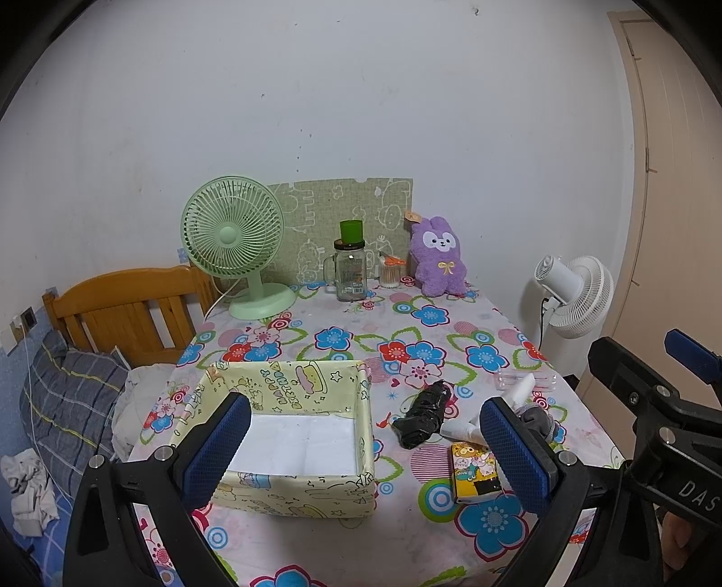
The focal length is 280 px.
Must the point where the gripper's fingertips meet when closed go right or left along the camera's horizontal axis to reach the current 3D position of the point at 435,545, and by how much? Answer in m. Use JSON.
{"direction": "right", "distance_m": 0.071}

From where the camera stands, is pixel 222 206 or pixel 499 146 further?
pixel 499 146

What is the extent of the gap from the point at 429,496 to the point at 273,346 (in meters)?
0.386

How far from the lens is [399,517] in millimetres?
233

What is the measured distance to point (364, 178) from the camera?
2.171 ft

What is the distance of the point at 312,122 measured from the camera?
0.570 m

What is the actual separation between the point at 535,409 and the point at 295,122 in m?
0.756

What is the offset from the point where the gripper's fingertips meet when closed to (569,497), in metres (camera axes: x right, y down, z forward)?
(0.054, 0.012, -0.086)

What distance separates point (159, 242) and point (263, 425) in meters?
0.668

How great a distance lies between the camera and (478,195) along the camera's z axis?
712 mm

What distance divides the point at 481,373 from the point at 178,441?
0.437 meters

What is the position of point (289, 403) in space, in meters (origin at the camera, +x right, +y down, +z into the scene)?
(-0.095, 0.112, 0.333)

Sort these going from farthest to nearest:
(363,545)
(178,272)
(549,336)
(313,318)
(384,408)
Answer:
(549,336) → (178,272) → (313,318) → (384,408) → (363,545)

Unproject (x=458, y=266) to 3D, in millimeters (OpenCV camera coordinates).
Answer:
(242, -124, 672)

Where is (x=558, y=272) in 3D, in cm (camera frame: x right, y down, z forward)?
(58.2, -12.8, 67.4)

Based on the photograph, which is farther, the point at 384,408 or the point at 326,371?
the point at 384,408

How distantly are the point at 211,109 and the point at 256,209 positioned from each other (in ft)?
1.302

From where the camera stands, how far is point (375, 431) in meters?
0.340

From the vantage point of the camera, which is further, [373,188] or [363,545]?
[373,188]

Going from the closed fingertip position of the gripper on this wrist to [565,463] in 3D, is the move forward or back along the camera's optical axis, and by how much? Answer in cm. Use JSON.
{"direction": "back", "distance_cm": 7.2}

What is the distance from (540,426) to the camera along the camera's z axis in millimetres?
234

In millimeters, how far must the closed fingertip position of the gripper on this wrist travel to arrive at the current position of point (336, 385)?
201

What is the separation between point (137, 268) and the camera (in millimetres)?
651

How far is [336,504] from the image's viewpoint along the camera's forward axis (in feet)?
0.682

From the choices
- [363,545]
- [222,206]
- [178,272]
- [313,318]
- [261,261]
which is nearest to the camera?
[363,545]

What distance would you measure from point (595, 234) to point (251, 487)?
1.312 m

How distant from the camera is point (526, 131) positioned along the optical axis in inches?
24.14
